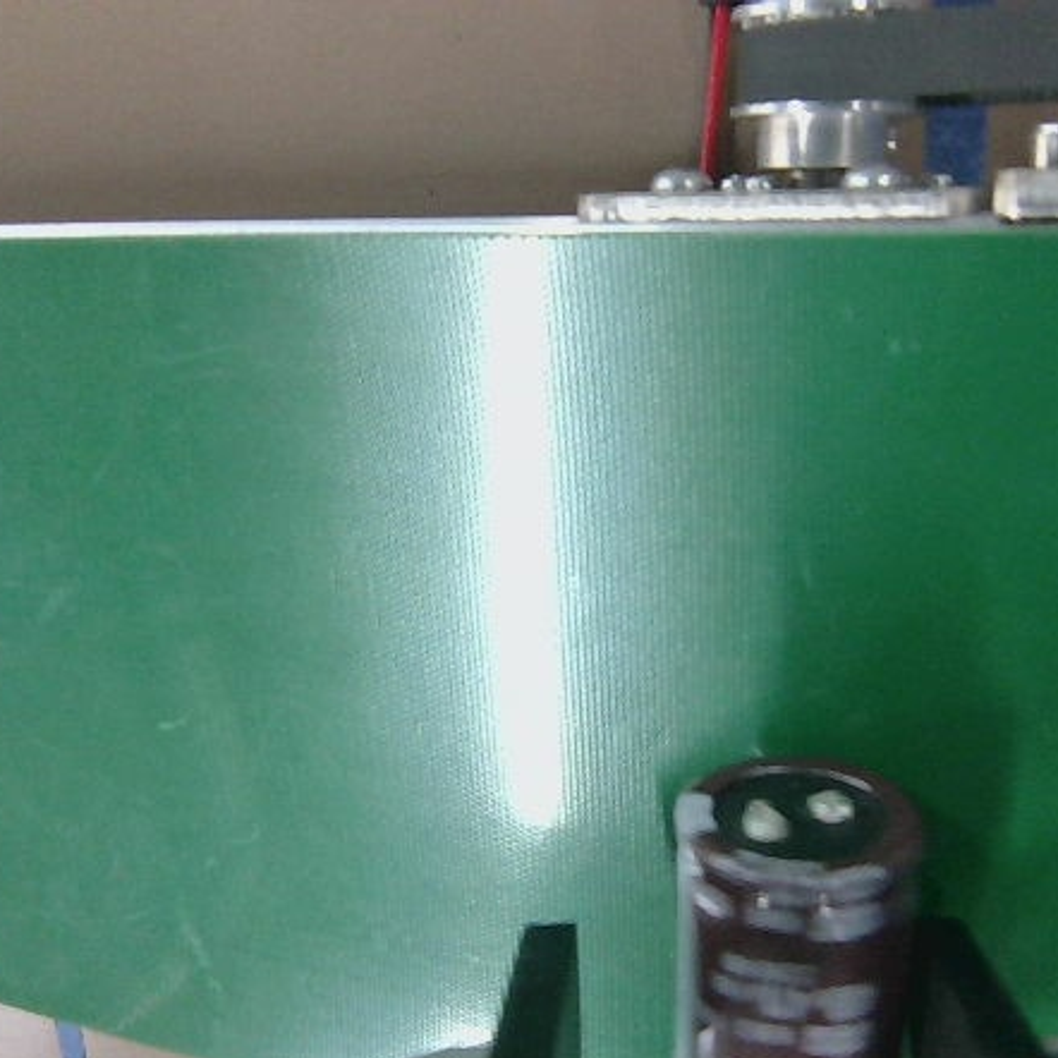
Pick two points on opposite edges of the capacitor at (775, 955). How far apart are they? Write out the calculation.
True size ≈ 2.8 cm
Opposite edges: (680, 955), (906, 955)
Size in the image = 906 − 680 = 226 px
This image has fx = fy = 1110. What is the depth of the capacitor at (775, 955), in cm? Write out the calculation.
Depth = focal length × true size / size in the image = 1110 × 2.8 / 226 = 13.8 cm
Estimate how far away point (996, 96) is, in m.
0.141
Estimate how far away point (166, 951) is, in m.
0.205
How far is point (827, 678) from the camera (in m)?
0.150
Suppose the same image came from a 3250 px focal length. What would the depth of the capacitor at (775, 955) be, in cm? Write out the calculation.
Depth = focal length × true size / size in the image = 3250 × 2.8 / 226 = 40.3 cm
